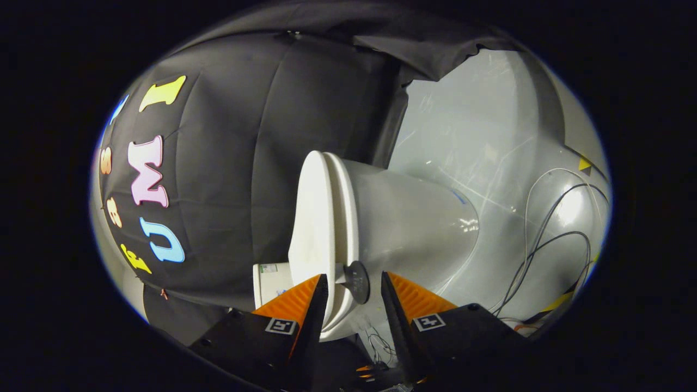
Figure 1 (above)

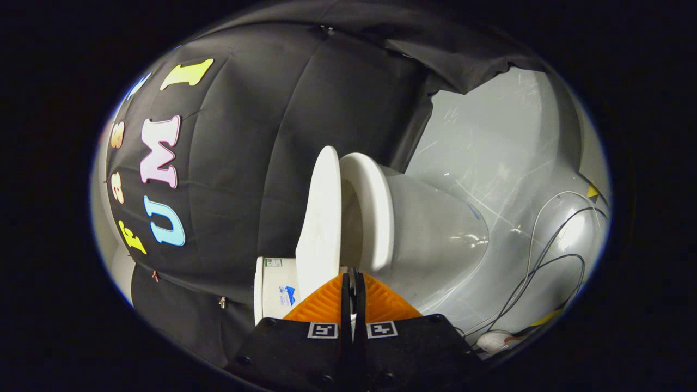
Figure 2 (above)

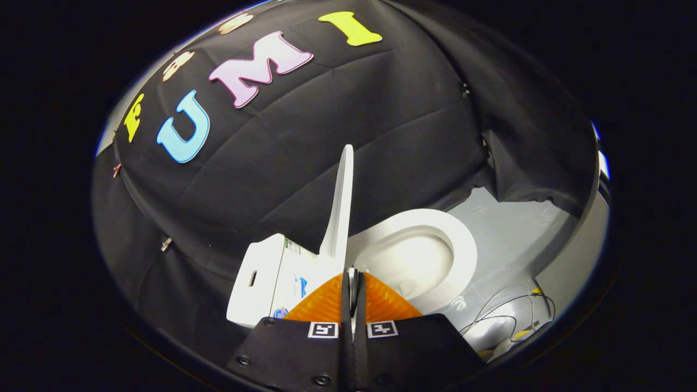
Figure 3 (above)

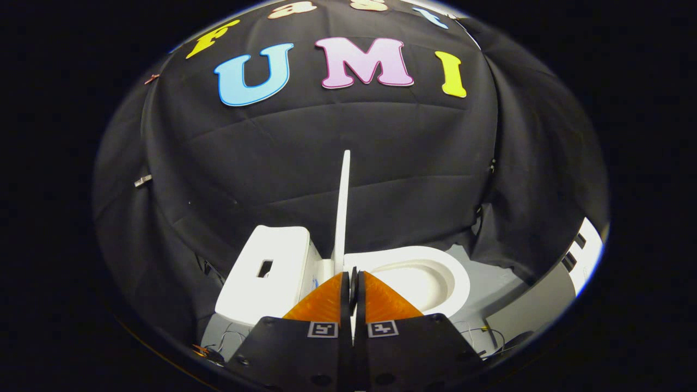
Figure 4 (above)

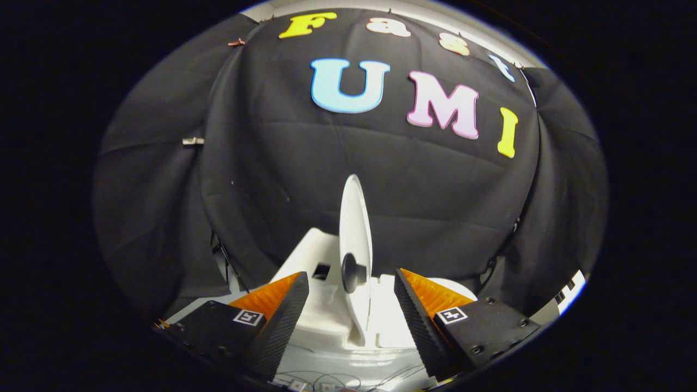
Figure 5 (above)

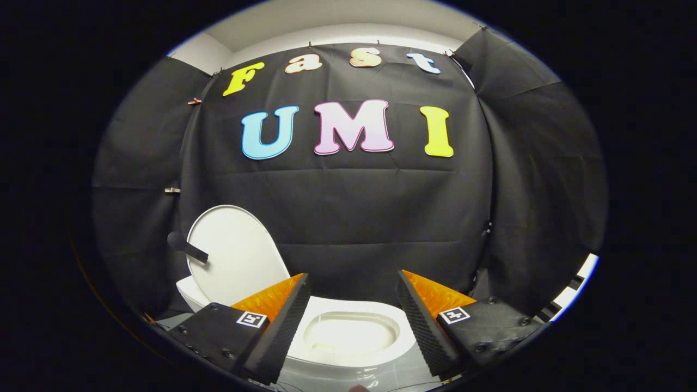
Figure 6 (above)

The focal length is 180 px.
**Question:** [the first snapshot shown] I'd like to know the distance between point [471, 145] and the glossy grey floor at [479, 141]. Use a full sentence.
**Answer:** From point [471, 145] to the glossy grey floor at [479, 141] it is 2.5 cm.

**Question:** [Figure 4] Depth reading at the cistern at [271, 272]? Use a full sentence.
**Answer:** The photo places the cistern at [271, 272] at a depth of 35.2 cm.

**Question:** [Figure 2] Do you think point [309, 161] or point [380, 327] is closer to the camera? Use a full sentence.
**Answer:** Weighing point [309, 161] against point [380, 327] for camera distance, the nearer is point [380, 327].

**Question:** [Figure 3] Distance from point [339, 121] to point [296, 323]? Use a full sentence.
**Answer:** The distance from point [296, 323] to point [339, 121] is 65.4 cm.

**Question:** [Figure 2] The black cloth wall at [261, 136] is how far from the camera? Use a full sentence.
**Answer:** The depth of the black cloth wall at [261, 136] is 53.6 cm.

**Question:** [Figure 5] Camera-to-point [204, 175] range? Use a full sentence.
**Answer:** The photo places point [204, 175] at a depth of 66.9 cm.

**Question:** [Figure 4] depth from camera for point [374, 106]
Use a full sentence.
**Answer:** The distance from the camera to point [374, 106] comes out to 57.4 cm.

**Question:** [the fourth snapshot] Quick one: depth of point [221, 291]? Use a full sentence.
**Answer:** From the lens, point [221, 291] is about 26.4 cm away.

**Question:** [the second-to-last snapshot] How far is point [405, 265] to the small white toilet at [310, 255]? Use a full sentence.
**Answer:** Point [405, 265] and the small white toilet at [310, 255] are 63.4 cm apart.

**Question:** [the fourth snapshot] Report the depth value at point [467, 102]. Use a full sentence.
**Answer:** The z-distance from the camera to point [467, 102] is 59.5 cm.

